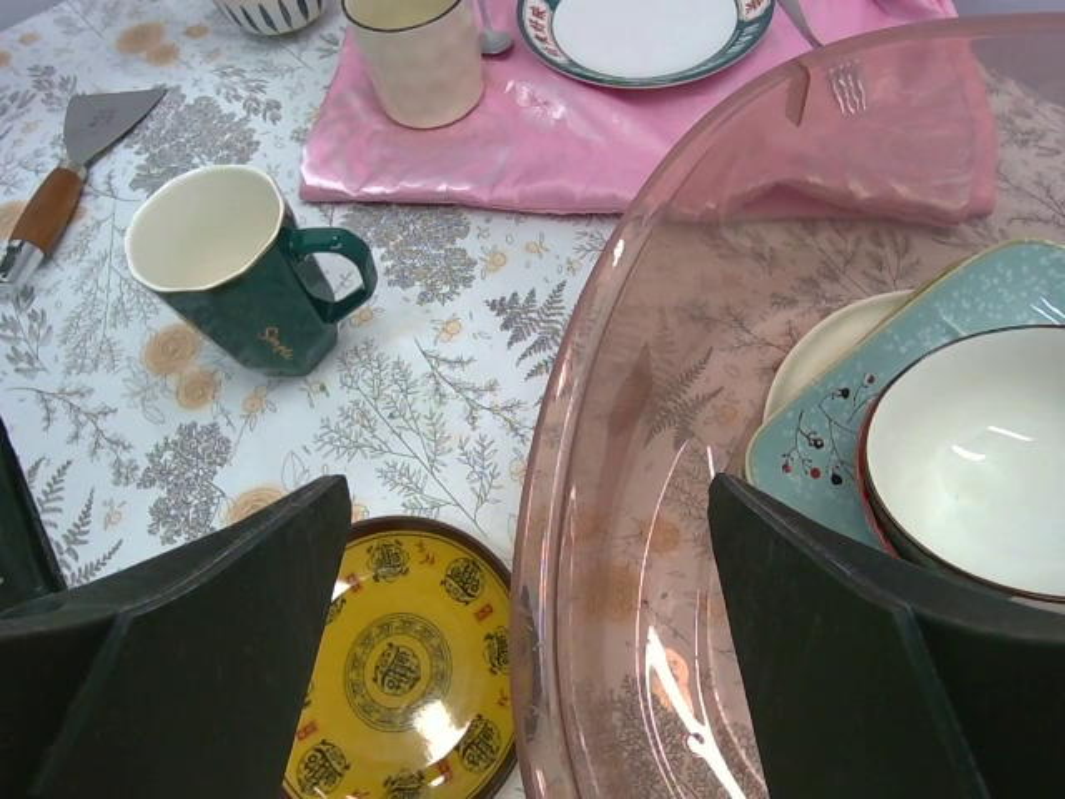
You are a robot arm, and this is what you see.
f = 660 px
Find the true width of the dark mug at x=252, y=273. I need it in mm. 78 millimetres
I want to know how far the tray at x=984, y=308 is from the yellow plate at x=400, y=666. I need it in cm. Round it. 35 centimetres
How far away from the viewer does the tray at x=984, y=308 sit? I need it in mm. 332 millimetres
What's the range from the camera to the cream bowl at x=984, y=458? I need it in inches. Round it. 10 inches
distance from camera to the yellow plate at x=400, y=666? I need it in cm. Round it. 32 centimetres
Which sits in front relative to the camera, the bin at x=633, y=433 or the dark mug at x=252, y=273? The dark mug
